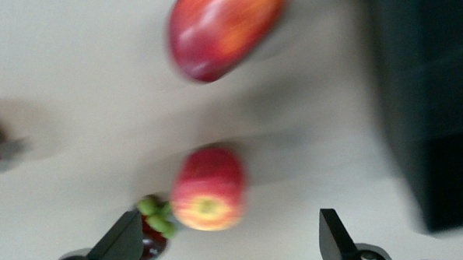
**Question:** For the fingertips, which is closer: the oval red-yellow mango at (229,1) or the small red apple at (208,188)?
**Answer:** The small red apple.

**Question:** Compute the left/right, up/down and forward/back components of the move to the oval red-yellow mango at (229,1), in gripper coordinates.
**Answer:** 0.1 inches left, 4.9 inches up, 1.5 inches forward.

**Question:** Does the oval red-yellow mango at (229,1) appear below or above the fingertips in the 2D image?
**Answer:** Above.

